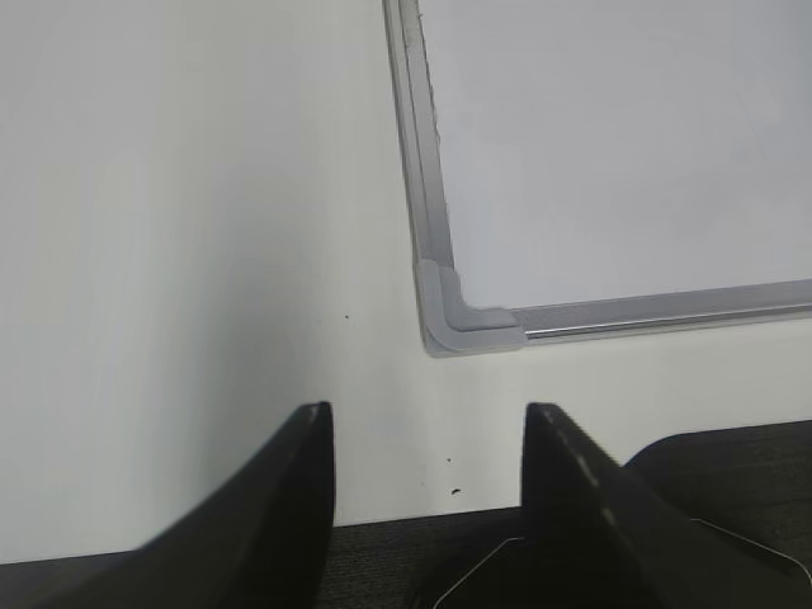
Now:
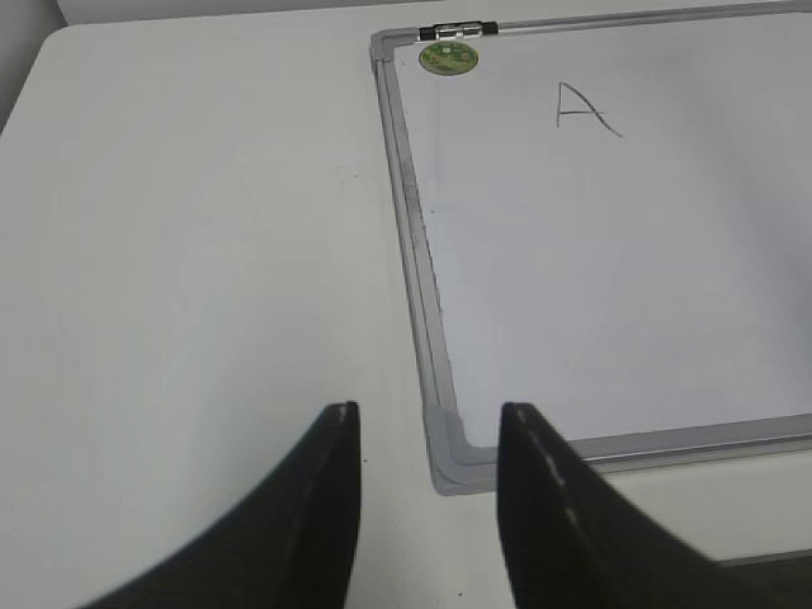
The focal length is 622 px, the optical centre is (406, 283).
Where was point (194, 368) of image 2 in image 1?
[139, 204]
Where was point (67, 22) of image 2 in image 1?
out of view
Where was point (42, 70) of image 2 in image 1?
out of view
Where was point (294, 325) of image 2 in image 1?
[258, 151]
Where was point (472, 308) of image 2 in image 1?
[476, 136]
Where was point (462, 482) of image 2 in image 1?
[456, 347]
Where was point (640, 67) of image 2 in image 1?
out of view
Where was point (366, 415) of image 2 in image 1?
[348, 267]
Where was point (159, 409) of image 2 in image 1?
[101, 254]
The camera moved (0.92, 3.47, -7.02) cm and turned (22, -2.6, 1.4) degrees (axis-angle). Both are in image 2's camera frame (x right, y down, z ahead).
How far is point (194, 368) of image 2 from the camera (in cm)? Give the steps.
Same point in image 1: (139, 204)
Lens distortion: small
With the camera's turn undone = (139, 204) rotated by (-22, 2.6, -1.4) degrees = (166, 453)
Disparity in y = 453 - 368 = 85 px
Pixels from centre = 453 - 283 = 170 px
Depth = (focal length * move down - pixels from centre * move ahead) / disparity = (622 * 3.47 - 170 * (-7.02)) / 85 = (2158.34 - (-1193.4)) / 85 = 3351.74 / 85 = 39.4 cm
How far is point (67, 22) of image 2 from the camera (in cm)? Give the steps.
Same point in image 1: out of view, so can't triangulate
Depth by eye: about 66.9 cm
